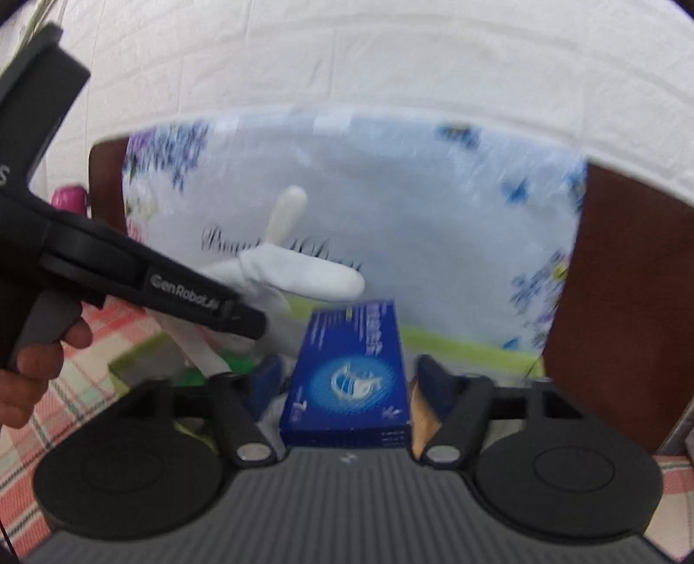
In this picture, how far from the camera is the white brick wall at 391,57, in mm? The camera is 206 mm from the white brick wall at 391,57.
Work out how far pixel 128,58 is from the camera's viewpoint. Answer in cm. I'd estimate 30.0 cm.
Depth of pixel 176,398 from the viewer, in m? The camera is 0.074 m from pixel 176,398.
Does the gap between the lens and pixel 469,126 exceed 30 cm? No.
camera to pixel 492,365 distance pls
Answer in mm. It's about 224 mm away.
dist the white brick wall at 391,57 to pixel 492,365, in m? I'd say 0.252 m.
